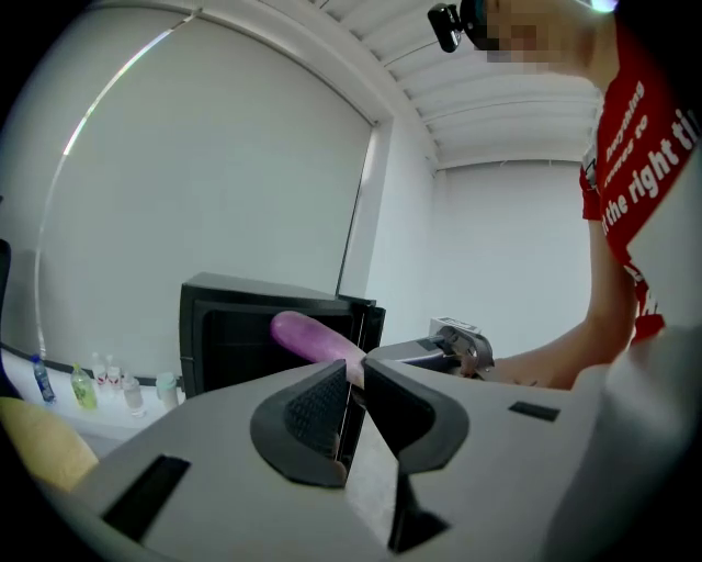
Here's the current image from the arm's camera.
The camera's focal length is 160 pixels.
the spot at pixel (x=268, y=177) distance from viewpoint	74.8 centimeters
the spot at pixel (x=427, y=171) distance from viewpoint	163.1 centimeters
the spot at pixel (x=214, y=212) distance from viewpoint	60.0 centimeters
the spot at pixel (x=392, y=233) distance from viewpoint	120.4 centimeters
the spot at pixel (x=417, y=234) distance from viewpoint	152.4 centimeters
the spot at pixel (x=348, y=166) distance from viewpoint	112.5 centimeters
